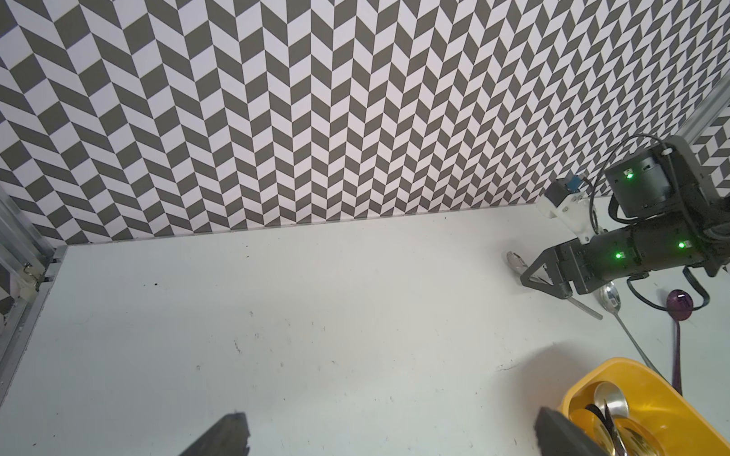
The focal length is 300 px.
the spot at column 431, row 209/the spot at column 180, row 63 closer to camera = The spot at column 180, row 63
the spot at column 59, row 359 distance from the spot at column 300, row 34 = 412 mm
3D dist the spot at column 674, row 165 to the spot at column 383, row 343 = 356 mm
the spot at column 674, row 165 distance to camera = 300 mm
